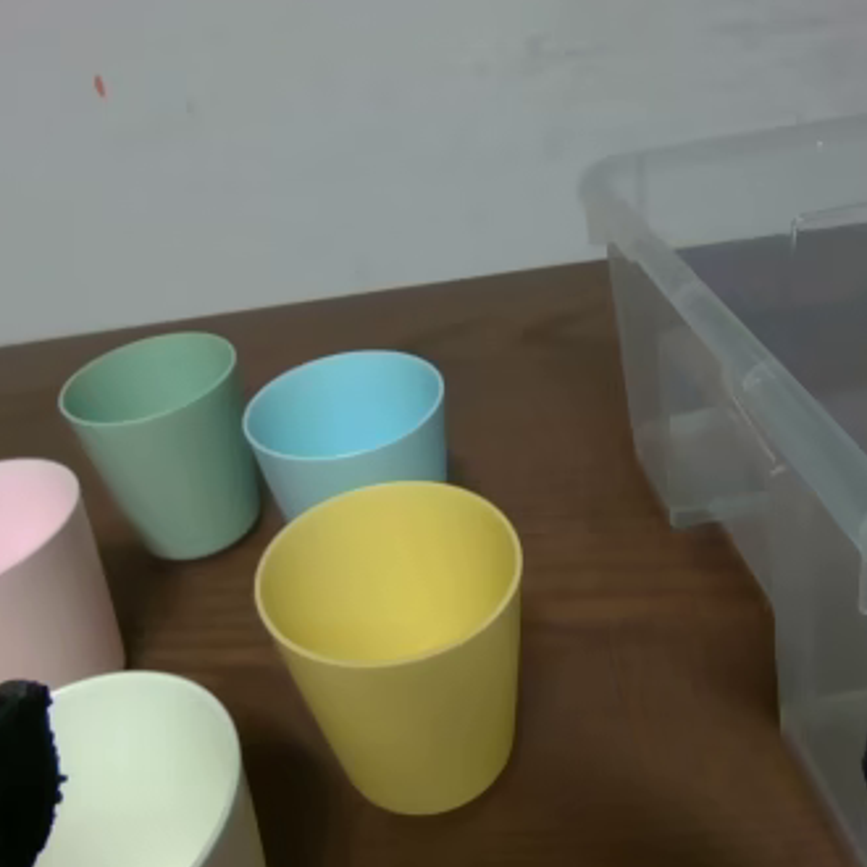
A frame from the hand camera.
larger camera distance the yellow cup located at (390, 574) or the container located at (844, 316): the container
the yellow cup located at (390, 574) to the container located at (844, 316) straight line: 253 mm
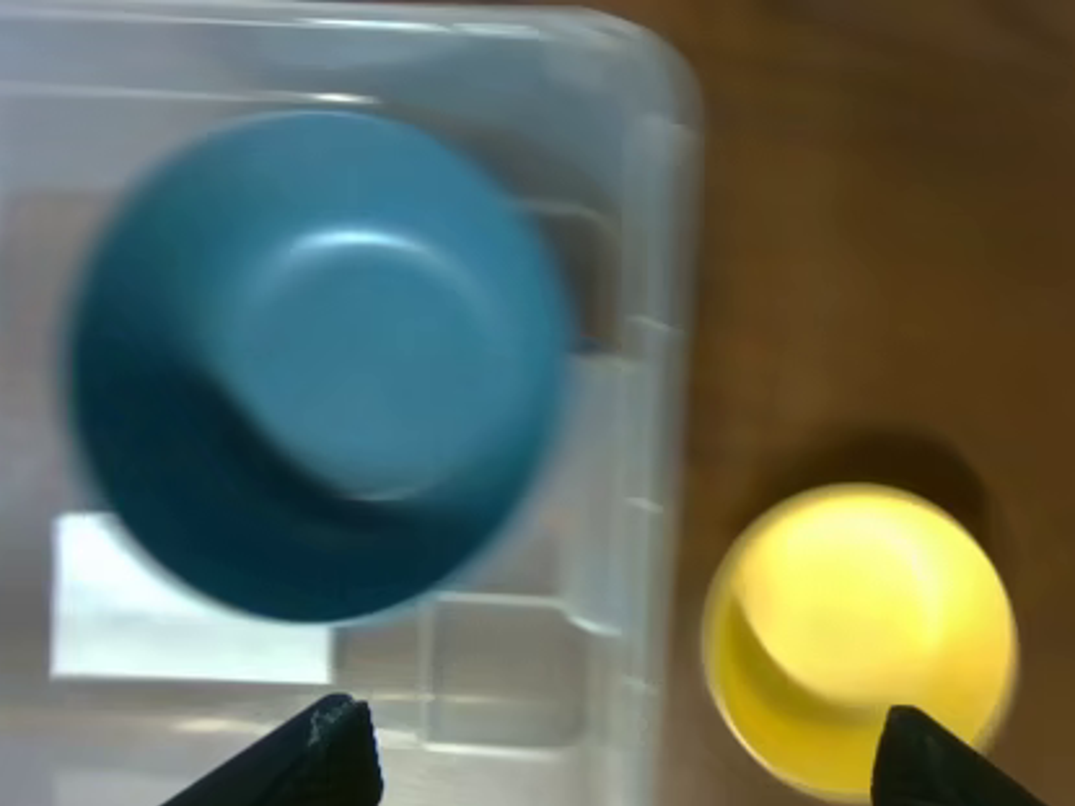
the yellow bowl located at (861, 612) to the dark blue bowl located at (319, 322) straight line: 260 mm
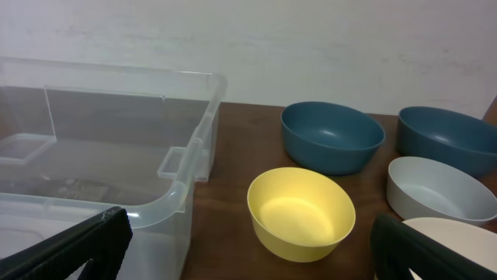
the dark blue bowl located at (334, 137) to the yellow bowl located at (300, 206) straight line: 208 mm
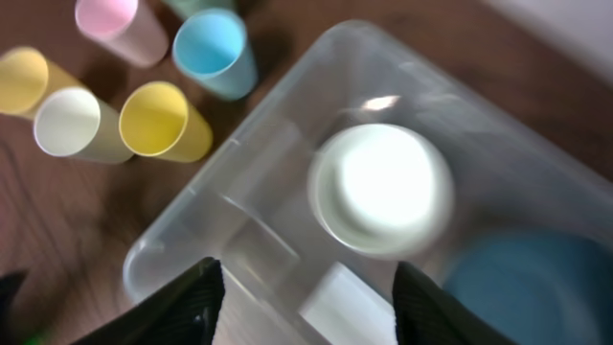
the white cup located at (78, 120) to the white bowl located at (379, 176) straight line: 350 mm
